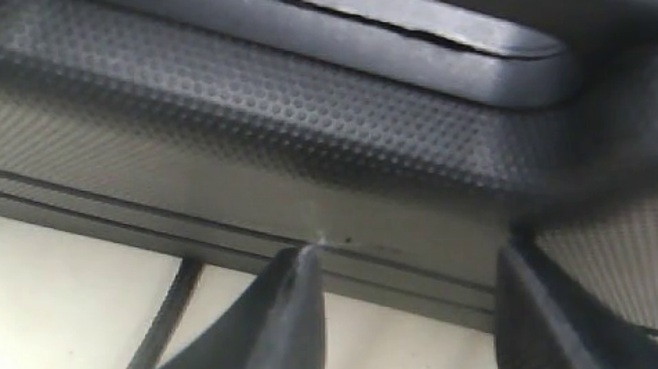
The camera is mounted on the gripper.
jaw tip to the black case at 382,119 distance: 39 mm
